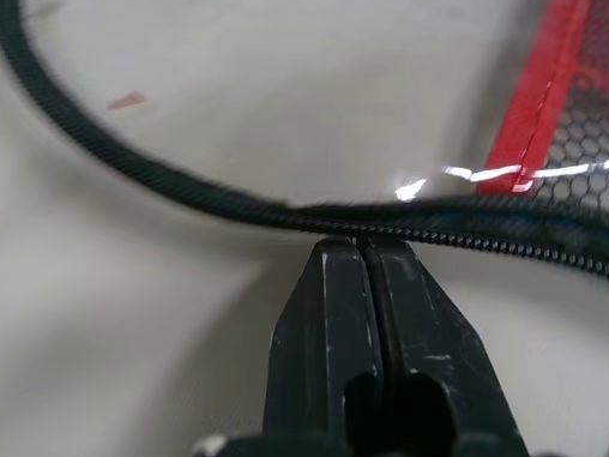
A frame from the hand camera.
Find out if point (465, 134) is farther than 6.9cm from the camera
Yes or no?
yes
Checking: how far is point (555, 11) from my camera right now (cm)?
13.3
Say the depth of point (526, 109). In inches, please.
4.3
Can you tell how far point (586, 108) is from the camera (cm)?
10.7
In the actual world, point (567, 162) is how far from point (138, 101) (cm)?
10.4
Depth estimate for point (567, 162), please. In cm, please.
9.9
